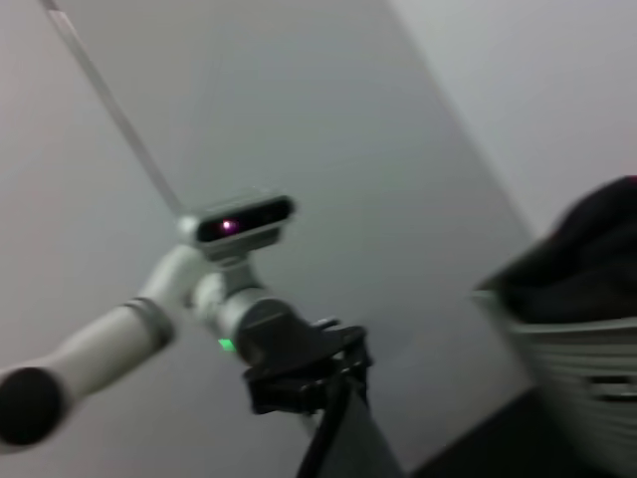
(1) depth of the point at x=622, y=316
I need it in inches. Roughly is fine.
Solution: Close to 15 inches.
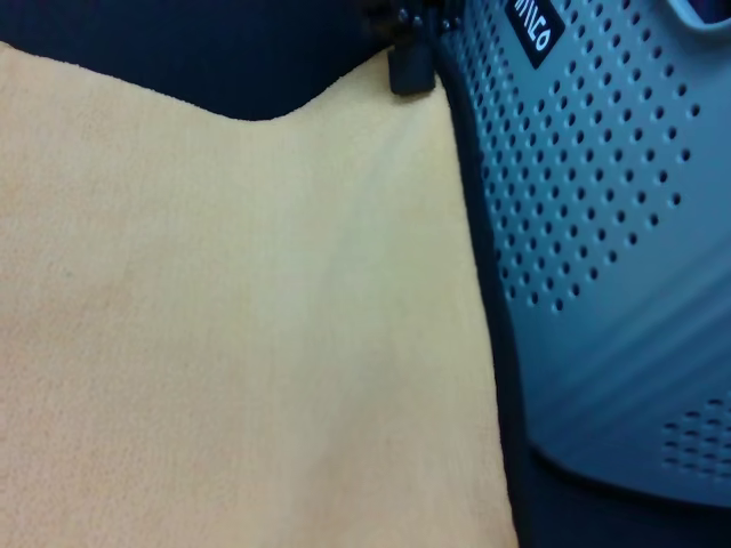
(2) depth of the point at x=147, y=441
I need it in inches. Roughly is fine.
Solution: Close to 8 inches.
